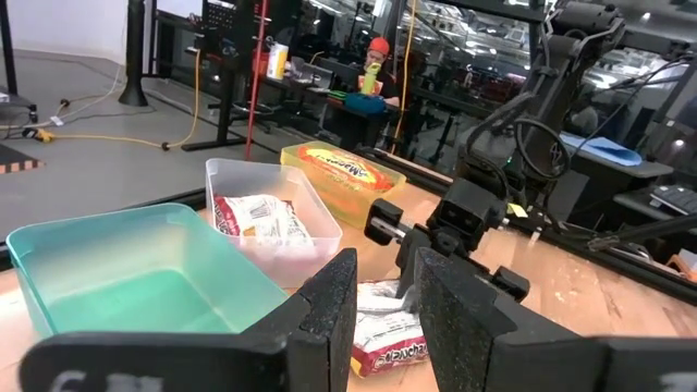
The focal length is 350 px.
1. Which way should I jog the tool to line it up with the green bin located at (132, 284), left or right?
A: right
B: left
B: left
2. what is distance of the green bin located at (132, 284) to the camera
A: 56.5 cm
B: 31.2 cm
B: 31.2 cm
3. How far above or below the gripper's pointing line is the green bin located at (132, 284) in the wrist camera image?
A: 12.3 cm up
B: 12.3 cm down
B: 12.3 cm down
